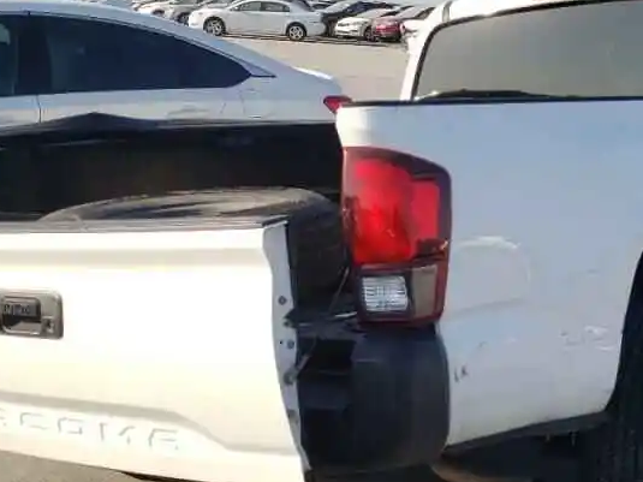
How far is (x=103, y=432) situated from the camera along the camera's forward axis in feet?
11.1

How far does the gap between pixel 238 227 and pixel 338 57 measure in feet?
117

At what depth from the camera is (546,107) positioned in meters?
3.43

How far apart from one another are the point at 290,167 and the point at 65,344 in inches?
69.3

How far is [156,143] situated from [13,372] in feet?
4.72

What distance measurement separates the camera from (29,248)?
340 centimetres

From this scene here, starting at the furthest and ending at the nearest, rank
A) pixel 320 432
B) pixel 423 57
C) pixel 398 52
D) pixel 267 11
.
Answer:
1. pixel 267 11
2. pixel 398 52
3. pixel 423 57
4. pixel 320 432

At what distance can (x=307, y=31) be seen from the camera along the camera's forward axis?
179 feet

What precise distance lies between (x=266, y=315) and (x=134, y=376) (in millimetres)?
460

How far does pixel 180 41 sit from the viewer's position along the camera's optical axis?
25.3ft

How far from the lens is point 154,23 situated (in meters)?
7.69

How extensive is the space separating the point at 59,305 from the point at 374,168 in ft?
2.95

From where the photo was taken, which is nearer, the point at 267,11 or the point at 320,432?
the point at 320,432

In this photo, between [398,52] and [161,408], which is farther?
[398,52]

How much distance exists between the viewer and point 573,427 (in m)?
3.43

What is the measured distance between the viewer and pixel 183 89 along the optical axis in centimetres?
758

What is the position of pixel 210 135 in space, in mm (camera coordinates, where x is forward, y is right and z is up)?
(4810, -408, 395)

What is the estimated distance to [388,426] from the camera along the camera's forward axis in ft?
9.94

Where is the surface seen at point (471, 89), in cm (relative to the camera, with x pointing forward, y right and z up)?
(516, 61, 62)

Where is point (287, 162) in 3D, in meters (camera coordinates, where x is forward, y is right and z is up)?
(4.95, -0.13, 0.30)

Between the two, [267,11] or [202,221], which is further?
[267,11]

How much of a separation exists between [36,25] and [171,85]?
2.69 ft

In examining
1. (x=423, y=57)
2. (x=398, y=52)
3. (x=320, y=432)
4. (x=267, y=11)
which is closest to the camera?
(x=320, y=432)
